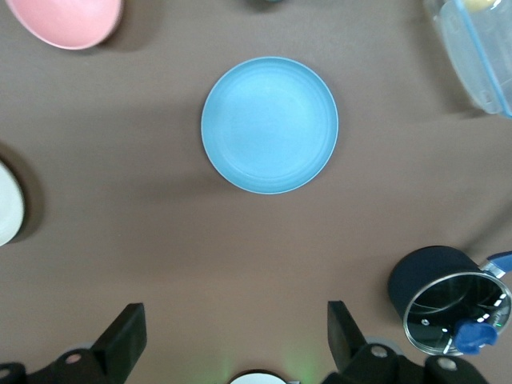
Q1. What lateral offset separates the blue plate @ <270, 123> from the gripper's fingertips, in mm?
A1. Relative to the jaws, the side-to-side position of the blue plate @ <270, 123> is 32 millimetres right.

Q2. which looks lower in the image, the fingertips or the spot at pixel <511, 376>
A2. In the image, the spot at pixel <511, 376> appears lower than the fingertips.

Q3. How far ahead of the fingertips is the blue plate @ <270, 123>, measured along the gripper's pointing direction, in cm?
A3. Depth-wise, along the approach, the blue plate @ <270, 123> lies in front of the fingers by 32.5 centimetres.

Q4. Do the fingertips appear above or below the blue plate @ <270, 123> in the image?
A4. In the image, the fingertips are below the blue plate @ <270, 123>.

